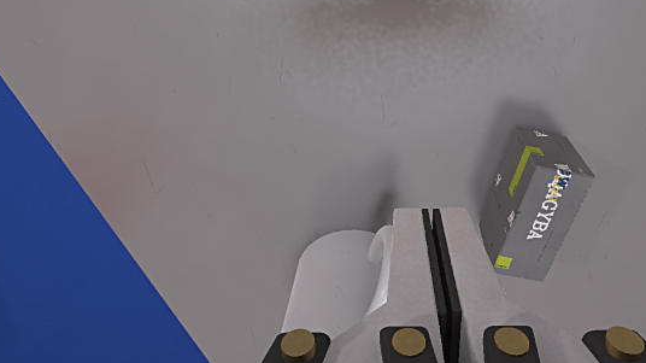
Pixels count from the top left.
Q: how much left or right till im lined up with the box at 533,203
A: right by 6.7 cm
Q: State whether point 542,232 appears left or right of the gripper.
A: right
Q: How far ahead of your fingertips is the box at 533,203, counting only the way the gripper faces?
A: 11.4 cm
